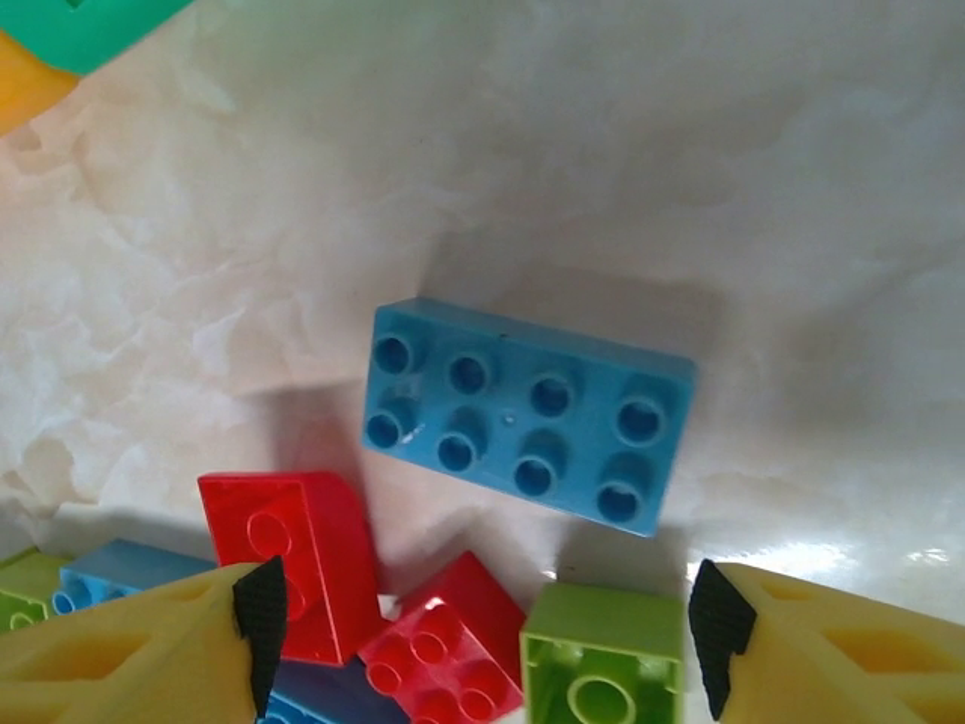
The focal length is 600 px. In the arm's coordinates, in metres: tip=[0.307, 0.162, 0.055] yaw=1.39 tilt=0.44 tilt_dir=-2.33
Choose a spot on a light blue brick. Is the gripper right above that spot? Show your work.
Light blue brick: at (528, 415)
Where the gripper would land: (537, 517)
Offset right in the picture ≈ -0.001 m
Offset up in the picture ≈ 0.022 m
Picture right, in the arm's axes = (cos(yaw), sin(yaw)) = (cos(1.39), sin(1.39)) = (0.180, 0.984)
Picture up, in the arm's axes = (-sin(yaw), cos(yaw)) = (-0.984, 0.180)
Move = offset right · picture right + offset up · picture up = -0.001 · (0.180, 0.984) + 0.022 · (-0.984, 0.180) = (-0.022, 0.003) m
Target = tip + move = (0.307, 0.162) + (-0.022, 0.003) = (0.285, 0.165) m
Length of the move = √((-0.022)² + 0.003²) = 0.022 m
Lined up (within 0.02 m)? 0.022 ≥ 0.02, so no
